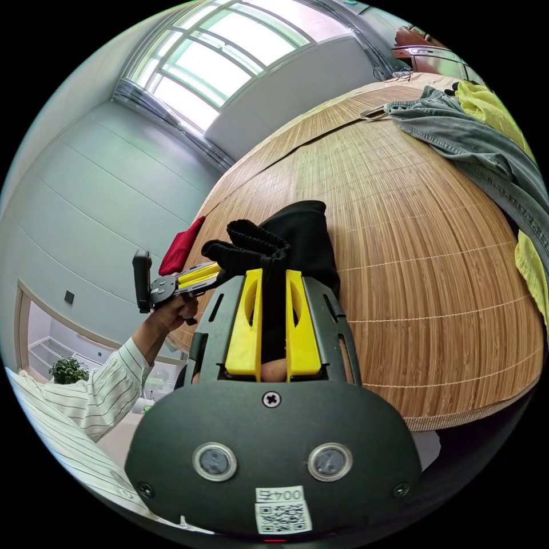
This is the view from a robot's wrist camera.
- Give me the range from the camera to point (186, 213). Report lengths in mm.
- roughly 1753 mm
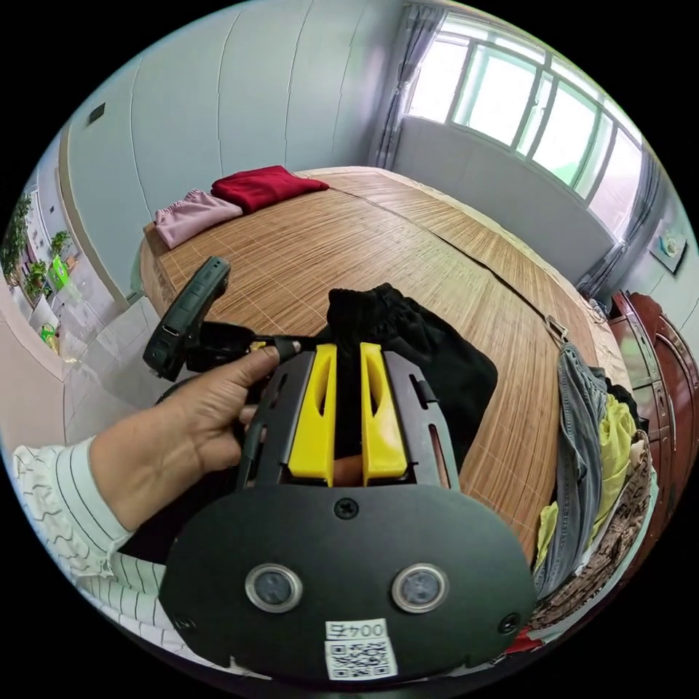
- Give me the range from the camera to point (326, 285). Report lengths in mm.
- roughly 390 mm
